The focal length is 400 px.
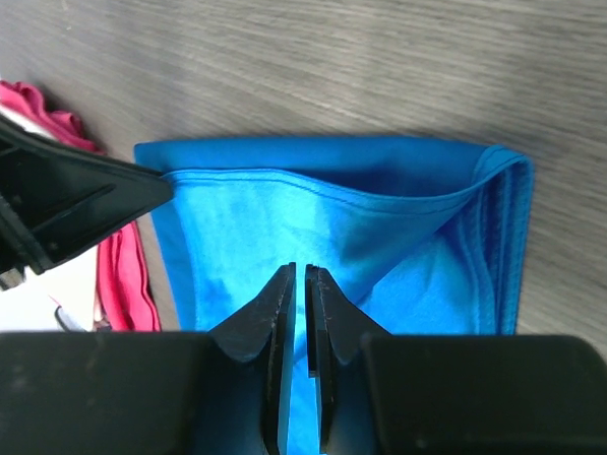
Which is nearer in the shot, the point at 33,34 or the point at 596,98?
the point at 596,98

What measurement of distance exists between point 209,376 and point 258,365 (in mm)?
24

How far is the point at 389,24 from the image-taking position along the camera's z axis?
0.141 meters

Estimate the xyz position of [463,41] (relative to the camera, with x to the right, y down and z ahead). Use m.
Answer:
(0.051, -0.060, 0.126)

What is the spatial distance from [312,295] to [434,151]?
0.210 ft

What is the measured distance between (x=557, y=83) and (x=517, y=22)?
2.2cm

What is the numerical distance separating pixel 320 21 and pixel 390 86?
0.041m

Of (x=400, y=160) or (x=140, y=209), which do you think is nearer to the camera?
(x=400, y=160)

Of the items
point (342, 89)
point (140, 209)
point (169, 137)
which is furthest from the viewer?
point (169, 137)

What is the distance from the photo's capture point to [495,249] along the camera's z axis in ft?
0.449

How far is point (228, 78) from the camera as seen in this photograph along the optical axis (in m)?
0.208

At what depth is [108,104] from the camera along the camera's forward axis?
0.315 meters

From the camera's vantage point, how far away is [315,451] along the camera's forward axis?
0.272 meters

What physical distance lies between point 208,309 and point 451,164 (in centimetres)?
21.1

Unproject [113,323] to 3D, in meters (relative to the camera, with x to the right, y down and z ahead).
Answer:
(-0.205, 0.103, 0.428)

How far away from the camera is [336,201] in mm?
166

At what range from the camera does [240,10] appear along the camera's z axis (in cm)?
18.7

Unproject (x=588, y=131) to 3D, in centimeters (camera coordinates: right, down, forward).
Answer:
(8.1, -2.7, 11.2)

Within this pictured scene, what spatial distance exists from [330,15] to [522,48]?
0.240 feet

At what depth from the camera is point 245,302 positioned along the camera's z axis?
0.261m

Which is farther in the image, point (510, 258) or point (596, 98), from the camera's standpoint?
point (510, 258)

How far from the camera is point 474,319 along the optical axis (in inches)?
5.84

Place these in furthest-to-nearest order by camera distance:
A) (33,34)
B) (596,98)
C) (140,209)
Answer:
(33,34), (140,209), (596,98)
